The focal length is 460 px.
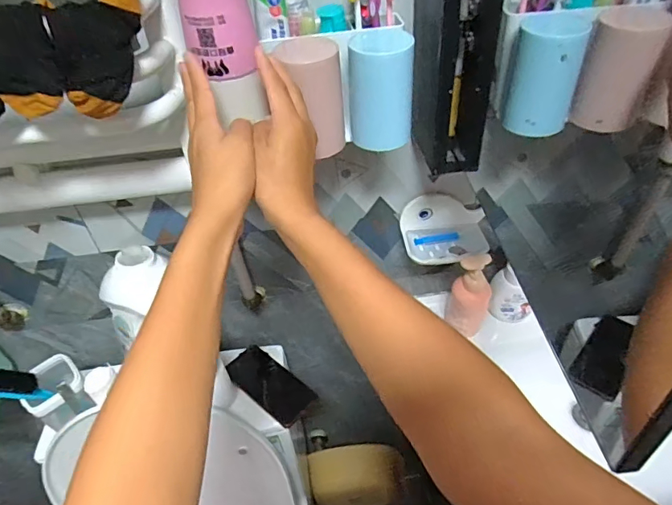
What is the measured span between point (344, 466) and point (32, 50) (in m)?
1.02

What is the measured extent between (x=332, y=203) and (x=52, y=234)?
0.41 meters

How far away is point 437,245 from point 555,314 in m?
0.27

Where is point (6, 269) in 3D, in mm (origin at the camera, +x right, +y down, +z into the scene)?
(-496, 26, 693)

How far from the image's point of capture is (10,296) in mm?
724

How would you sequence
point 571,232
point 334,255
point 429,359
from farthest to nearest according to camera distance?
point 571,232
point 334,255
point 429,359

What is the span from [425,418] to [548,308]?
606 millimetres

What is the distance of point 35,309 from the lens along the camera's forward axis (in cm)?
75.7

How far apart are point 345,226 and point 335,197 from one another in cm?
5.8

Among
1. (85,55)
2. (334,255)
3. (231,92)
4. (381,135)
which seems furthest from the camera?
(381,135)

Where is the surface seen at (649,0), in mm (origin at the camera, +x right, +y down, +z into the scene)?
(322, -259, 472)

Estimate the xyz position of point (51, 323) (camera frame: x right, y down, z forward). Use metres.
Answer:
(-0.486, 0.121, 0.784)

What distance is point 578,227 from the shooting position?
737mm

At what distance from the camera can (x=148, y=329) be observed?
303 millimetres

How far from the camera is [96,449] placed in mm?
259

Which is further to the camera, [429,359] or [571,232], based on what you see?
[571,232]

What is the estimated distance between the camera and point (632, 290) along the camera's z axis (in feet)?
2.45

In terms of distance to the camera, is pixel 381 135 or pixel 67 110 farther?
pixel 381 135

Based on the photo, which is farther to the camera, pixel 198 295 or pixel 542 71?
pixel 542 71

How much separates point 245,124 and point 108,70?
0.13 metres

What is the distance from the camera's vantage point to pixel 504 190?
69.8 centimetres

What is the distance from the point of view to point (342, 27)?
0.49 meters

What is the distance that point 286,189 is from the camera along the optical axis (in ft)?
1.21
